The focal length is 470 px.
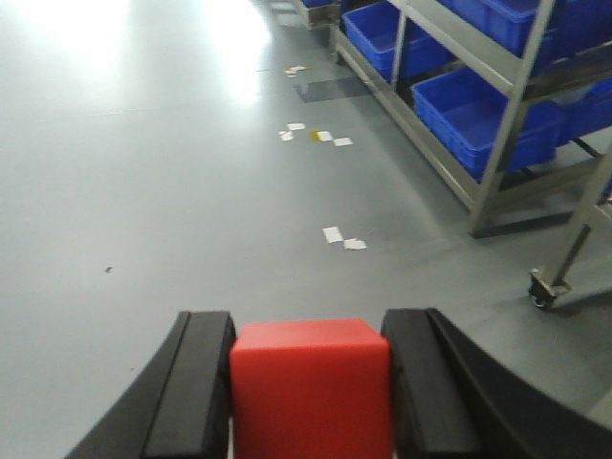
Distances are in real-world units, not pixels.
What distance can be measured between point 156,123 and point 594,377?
5.741ft

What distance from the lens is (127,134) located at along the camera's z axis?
1.913 metres

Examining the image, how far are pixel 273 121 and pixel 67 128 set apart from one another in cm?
84.2

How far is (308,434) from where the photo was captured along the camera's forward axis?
0.101 meters

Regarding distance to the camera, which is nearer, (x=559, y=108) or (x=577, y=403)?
(x=577, y=403)

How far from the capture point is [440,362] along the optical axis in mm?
95

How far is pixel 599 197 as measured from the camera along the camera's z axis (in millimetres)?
1067

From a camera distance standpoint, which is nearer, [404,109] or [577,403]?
[577,403]

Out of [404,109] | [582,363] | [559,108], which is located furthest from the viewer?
[404,109]

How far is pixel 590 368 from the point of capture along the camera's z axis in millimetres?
1198

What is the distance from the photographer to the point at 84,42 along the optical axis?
2.526 m

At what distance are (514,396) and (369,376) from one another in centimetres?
3.1

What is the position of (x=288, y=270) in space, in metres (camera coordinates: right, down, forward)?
(-0.054, 0.178, 1.414)

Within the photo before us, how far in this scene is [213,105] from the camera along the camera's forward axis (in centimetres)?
209.1

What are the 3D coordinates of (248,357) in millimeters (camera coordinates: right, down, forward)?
(-12, 31, 100)

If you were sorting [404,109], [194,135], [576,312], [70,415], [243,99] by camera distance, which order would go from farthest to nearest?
[243,99]
[194,135]
[404,109]
[576,312]
[70,415]

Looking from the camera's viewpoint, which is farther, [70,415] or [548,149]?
[548,149]

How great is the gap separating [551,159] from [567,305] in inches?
18.73

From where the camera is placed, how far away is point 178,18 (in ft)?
9.191

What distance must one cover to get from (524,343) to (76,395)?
1134 mm

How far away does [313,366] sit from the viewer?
100mm

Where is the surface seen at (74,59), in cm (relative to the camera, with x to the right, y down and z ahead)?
(-116.6, -76.1, 237.6)

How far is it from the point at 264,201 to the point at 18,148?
1.002 metres
